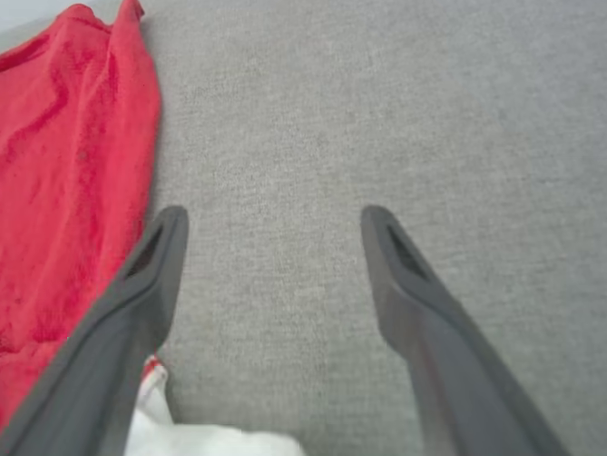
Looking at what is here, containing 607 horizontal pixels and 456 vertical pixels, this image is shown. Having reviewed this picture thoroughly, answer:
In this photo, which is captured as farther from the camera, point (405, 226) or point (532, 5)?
point (532, 5)

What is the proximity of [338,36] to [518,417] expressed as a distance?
0.242 metres

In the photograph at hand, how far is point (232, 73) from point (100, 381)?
0.232 m

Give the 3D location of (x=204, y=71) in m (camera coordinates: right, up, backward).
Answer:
(-0.064, 0.101, -0.273)

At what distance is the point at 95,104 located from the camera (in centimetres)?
26.0

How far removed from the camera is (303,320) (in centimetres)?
17.8

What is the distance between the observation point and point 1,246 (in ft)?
0.755

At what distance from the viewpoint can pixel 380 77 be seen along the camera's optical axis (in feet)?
0.761

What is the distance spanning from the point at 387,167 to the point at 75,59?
0.782 ft

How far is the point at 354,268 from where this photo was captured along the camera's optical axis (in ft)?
0.601

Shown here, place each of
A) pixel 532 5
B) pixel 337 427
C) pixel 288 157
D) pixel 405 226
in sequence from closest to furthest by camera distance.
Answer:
pixel 337 427, pixel 405 226, pixel 288 157, pixel 532 5

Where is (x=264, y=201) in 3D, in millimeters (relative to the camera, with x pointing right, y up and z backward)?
(-19, 13, -207)

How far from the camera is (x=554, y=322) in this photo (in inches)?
6.19

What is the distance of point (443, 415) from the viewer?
2.69 inches

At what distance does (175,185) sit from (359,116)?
3.95 inches

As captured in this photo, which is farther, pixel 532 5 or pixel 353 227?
pixel 532 5

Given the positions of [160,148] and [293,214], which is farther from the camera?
[160,148]

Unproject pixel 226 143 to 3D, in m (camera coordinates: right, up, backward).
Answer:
(-0.041, 0.046, -0.232)

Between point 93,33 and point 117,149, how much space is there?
131 millimetres

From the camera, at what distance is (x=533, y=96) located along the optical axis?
20.4 cm

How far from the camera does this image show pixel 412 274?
3.47 inches

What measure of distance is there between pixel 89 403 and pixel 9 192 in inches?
9.48

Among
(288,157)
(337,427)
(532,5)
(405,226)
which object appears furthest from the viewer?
(532,5)
